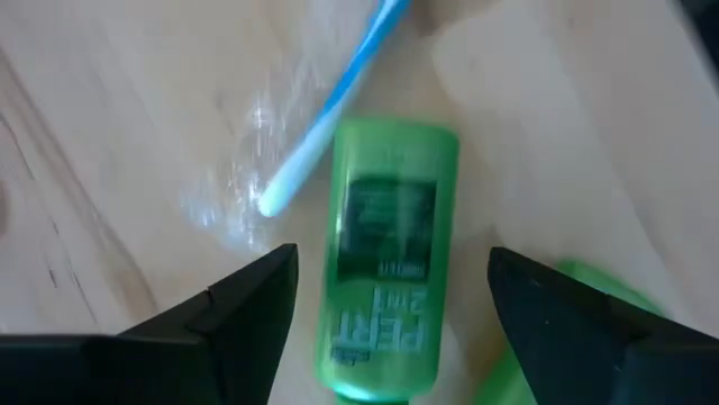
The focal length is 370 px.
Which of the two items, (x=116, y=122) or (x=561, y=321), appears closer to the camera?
(x=561, y=321)

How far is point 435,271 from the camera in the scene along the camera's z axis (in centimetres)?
9.7

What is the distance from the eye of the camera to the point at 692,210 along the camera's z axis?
0.423 ft

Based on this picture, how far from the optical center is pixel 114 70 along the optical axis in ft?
0.369

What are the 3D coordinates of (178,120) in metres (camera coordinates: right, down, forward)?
(-0.058, -0.027, 0.114)

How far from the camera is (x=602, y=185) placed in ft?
0.414

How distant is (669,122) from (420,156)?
101mm

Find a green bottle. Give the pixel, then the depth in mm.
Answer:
(387,270), 94 mm

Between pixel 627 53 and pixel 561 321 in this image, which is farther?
pixel 627 53

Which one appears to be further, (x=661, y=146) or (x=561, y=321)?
(x=661, y=146)

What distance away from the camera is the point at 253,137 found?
0.116 metres

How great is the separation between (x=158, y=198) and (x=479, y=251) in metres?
0.105

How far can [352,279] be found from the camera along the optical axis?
95 millimetres

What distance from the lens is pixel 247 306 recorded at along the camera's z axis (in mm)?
70

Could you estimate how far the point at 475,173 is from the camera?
4.82 inches

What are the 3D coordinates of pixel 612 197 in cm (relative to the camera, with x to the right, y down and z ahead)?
(8.8, -0.3, 12.6)

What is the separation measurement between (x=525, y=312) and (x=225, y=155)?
0.317 feet
